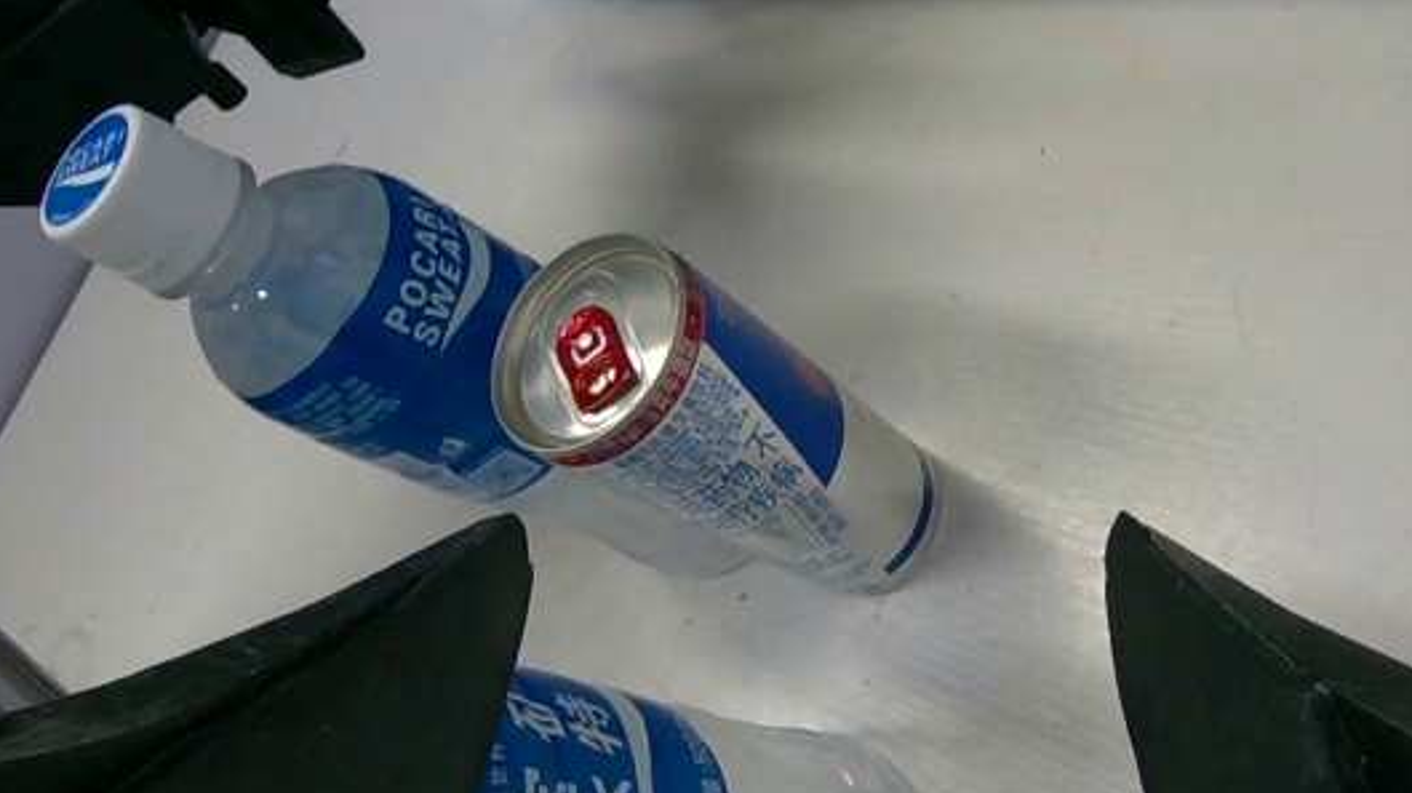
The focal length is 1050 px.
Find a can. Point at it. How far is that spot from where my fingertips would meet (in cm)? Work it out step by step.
Where the fingertips would meet: at (810, 547), depth ≈ 14.9 cm
Can: at (641, 380), depth ≈ 21.2 cm
Ahead = object depth - fingertip depth = 21.2 - 14.9 = 6.3 cm
Right of the fingertips ≈ -3.6 cm
Down from the fingertips ≈ -2.6 cm
Distance = √(ahead² + right² + down²) = √(6.3² + (-3.6)² + (-2.6)²) = 7.7 cm
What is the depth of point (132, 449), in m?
0.571
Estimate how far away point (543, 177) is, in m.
0.472
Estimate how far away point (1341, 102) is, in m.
0.302
